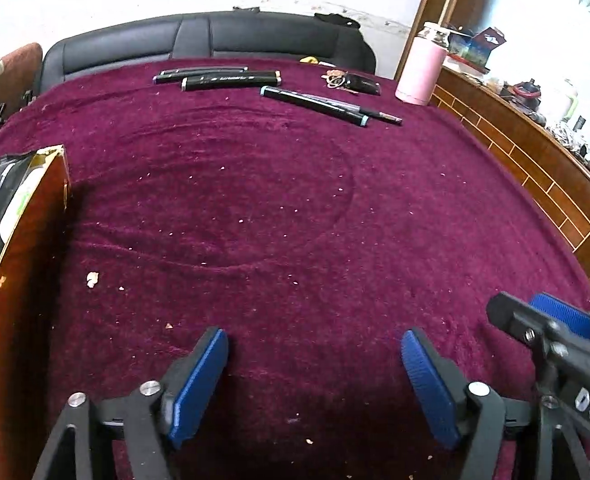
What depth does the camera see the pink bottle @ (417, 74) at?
Roughly 41.8cm
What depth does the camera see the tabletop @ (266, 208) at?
Roughly 18.8cm
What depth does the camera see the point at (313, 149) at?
Roughly 25.5cm
